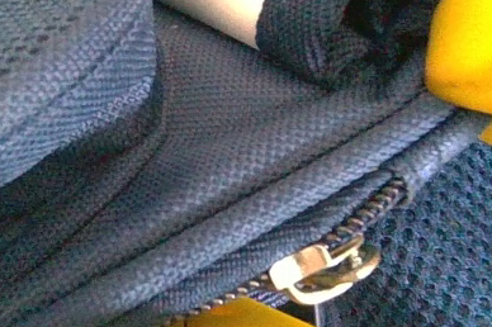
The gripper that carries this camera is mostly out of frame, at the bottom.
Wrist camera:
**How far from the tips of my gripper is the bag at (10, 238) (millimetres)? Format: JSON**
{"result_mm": 42}

